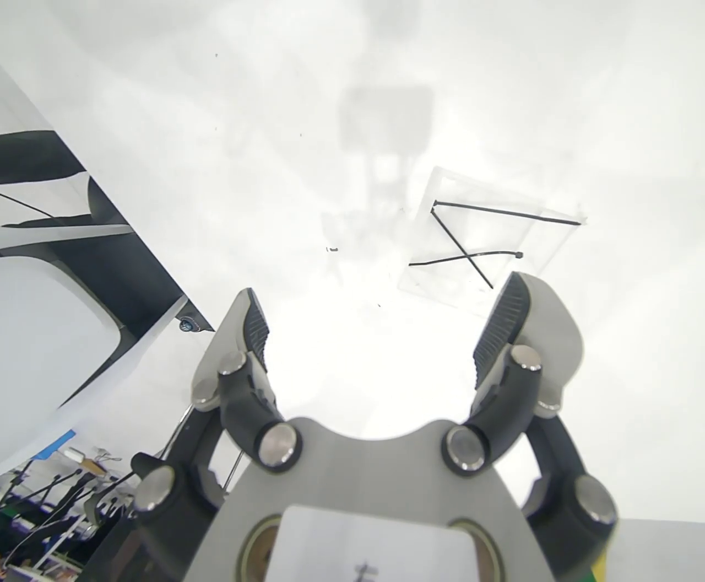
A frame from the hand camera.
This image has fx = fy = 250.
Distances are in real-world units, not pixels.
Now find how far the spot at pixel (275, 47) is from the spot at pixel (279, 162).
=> About 75 millimetres
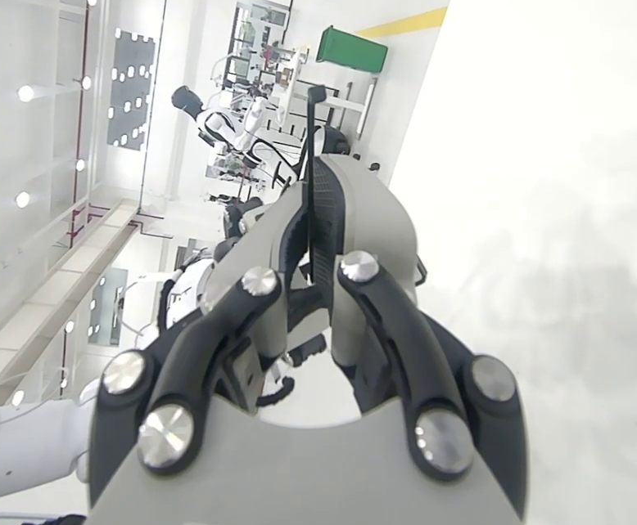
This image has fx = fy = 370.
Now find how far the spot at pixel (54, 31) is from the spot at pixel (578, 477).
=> About 6585 millimetres
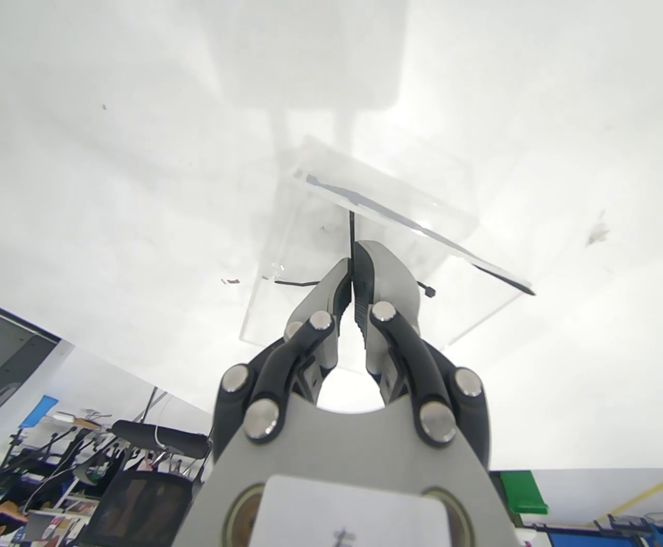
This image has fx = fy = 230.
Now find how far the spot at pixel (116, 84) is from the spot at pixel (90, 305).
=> About 174 millimetres
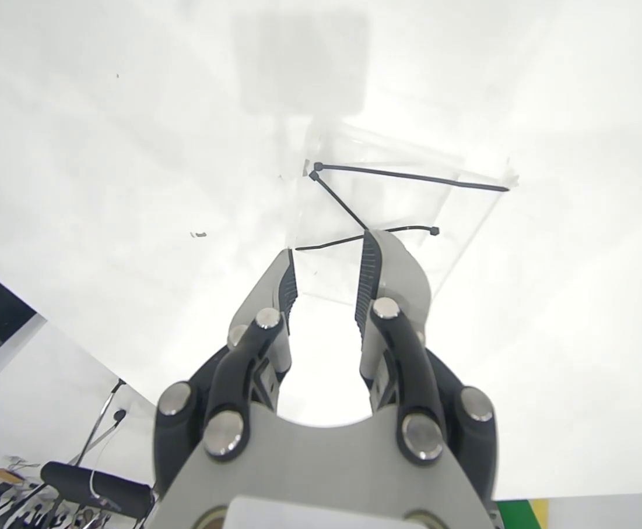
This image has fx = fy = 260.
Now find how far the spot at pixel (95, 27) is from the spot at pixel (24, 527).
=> About 4314 millimetres
